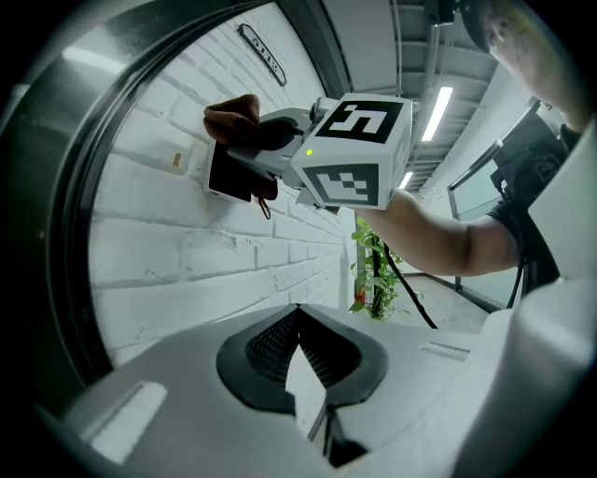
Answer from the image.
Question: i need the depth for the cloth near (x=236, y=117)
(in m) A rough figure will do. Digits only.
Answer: 0.09

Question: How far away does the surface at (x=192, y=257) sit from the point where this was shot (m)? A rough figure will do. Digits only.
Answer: 0.15

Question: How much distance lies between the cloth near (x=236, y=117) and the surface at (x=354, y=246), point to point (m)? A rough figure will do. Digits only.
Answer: 2.18

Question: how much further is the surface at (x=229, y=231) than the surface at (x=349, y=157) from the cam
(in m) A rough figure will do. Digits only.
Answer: 0.13

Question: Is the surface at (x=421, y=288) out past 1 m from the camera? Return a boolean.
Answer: True

